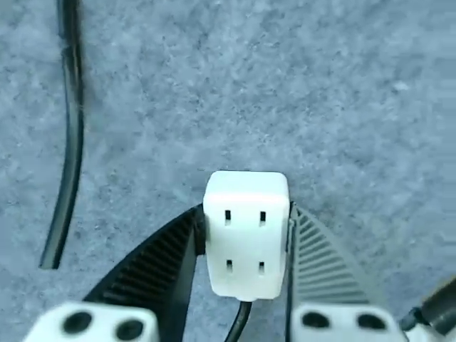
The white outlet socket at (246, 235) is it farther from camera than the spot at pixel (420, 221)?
No
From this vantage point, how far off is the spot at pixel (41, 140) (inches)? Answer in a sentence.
From the lens, the spot at pixel (41, 140) is about 4.6 inches away.
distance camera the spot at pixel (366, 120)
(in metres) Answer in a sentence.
The range from the camera to the spot at pixel (366, 120) is 0.117 metres.
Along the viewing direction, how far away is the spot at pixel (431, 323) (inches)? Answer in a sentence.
The spot at pixel (431, 323) appears at a camera distance of 6.1 inches.
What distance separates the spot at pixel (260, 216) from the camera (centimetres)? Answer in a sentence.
The spot at pixel (260, 216) has a depth from the camera of 11.5 centimetres.
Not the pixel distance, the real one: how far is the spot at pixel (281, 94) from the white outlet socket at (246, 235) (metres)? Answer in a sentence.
The actual distance between the spot at pixel (281, 94) and the white outlet socket at (246, 235) is close to 0.052 metres.
